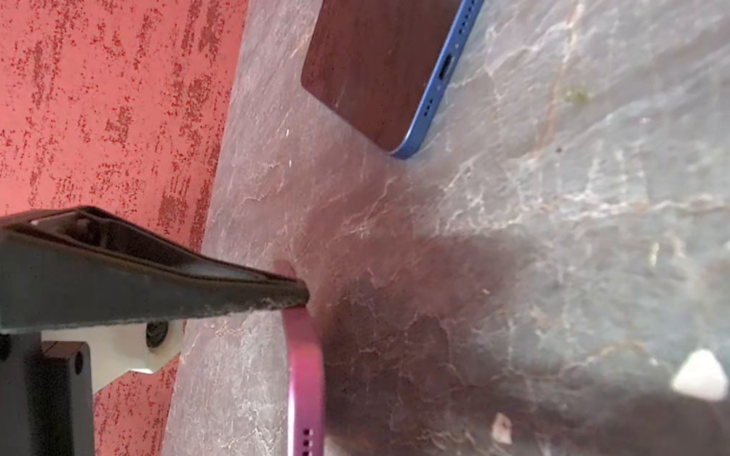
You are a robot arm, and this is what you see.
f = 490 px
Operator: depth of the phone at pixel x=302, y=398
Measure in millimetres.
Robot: It's about 99 millimetres away.
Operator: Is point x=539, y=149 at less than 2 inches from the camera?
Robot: Nope.
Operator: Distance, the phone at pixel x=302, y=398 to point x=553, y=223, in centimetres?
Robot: Roughly 7.6 centimetres.
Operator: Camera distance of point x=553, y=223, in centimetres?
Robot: The camera is 13.1 centimetres from point x=553, y=223.
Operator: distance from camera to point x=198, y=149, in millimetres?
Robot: The depth is 591 millimetres.
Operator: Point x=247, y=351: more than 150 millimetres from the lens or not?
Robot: Yep.
